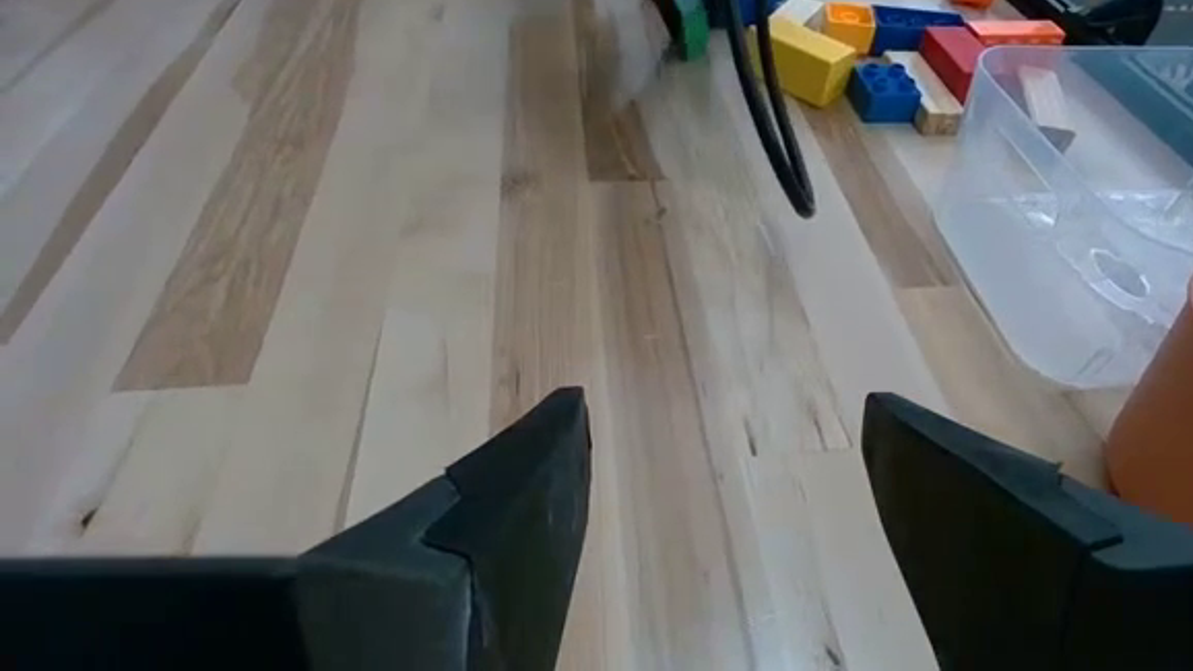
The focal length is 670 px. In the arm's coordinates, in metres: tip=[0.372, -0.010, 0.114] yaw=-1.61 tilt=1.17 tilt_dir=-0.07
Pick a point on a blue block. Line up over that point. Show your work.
Blue block: pixel (882, 91)
Spot straight below the gripper: (675, 666)
Offset right in the picture ≈ 0.121 m
Offset up in the picture ≈ 0.303 m
Picture right, in the arm's axes = (cos(yaw), sin(yaw)) = (cos(-1.61), sin(-1.61)) = (-0.039, -0.999)
Picture up, in the arm's axes = (-sin(yaw), cos(yaw)) = (0.999, -0.039)
Move = offset right × picture right + offset up × picture up = 0.121 × (-0.039, -0.999) + 0.303 × (0.999, -0.039) = (0.298, -0.133) m
New position = tip + move = (0.372, -0.010) + (0.298, -0.133) = (0.670, -0.143) m
Length of the move = √(0.298² + (-0.133)²) = 0.326 m
Lined up before the move (within 0.02 m)? 0.326 ≥ 0.02, so no
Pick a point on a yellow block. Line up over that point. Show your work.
Yellow block: pixel (814, 58)
Spot straight below the gripper: (675, 666)
Offset right in the picture ≈ 0.080 m
Offset up in the picture ≈ 0.321 m
Picture right, in the arm's axes = (cos(yaw), sin(yaw)) = (cos(-1.61), sin(-1.61)) = (-0.039, -0.999)
Picture up, in the arm's axes = (-sin(yaw), cos(yaw)) = (0.999, -0.039)
Move = offset right × picture right + offset up × picture up = 0.080 × (-0.039, -0.999) + 0.321 × (0.999, -0.039) = (0.318, -0.092) m
New position = tip + move = (0.372, -0.010) + (0.318, -0.092) = (0.690, -0.102) m
Length of the move = √(0.318² + (-0.092)²) = 0.331 m
Lined up before the move (within 0.02 m)? 0.331 ≥ 0.02, so no
